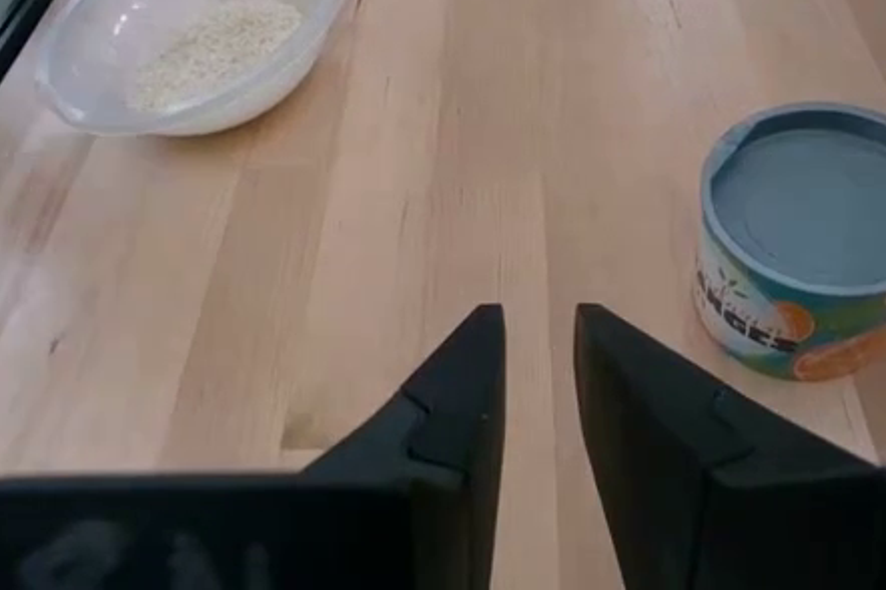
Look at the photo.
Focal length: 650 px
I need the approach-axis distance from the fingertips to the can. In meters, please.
0.080 metres more.
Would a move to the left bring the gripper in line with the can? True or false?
False.
